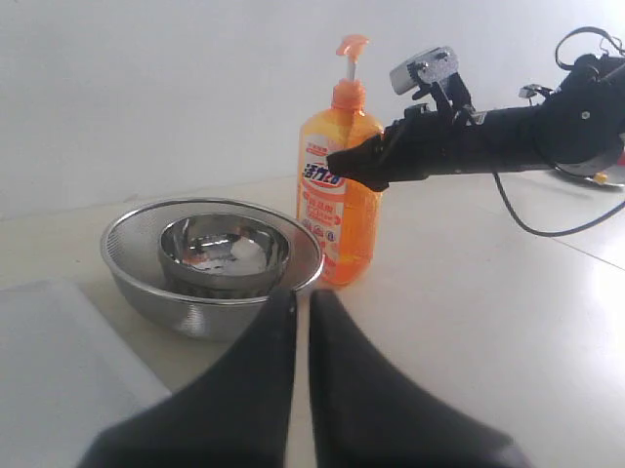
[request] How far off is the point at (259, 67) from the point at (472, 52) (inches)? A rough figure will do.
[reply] 23
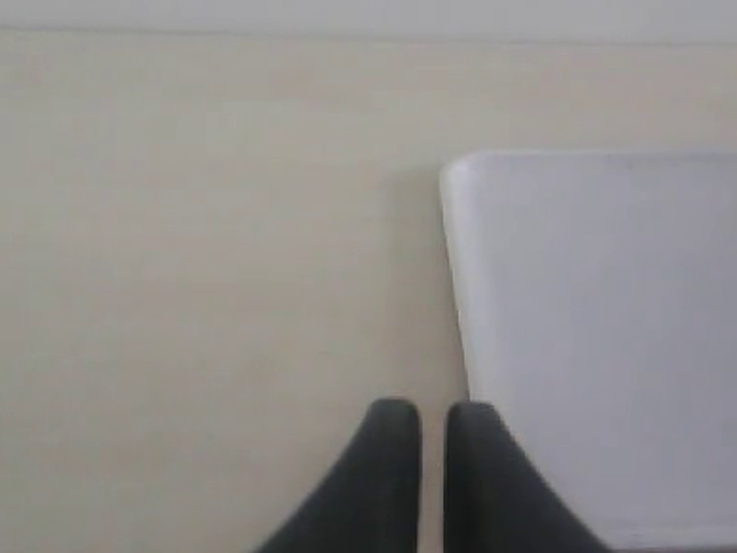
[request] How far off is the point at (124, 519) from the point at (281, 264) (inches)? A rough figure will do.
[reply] 6
